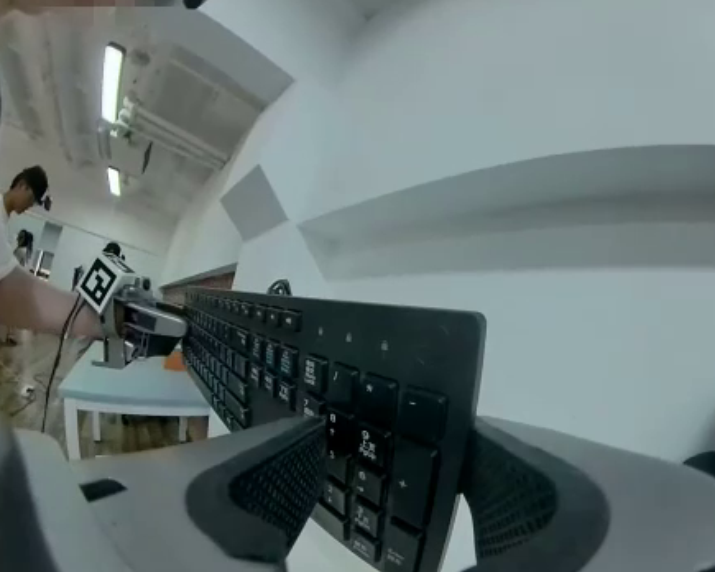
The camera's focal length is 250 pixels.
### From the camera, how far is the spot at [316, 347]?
117mm

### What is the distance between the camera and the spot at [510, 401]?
401mm

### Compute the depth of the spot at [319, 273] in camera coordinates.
890mm

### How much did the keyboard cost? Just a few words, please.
Can't tell from the photo

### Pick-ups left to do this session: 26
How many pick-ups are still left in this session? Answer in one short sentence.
There are 26 pick-ups left to do this session.

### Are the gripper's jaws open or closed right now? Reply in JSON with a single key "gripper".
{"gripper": "open"}

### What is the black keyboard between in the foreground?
The two gripper fingers

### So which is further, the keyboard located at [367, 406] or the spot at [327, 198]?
the spot at [327, 198]

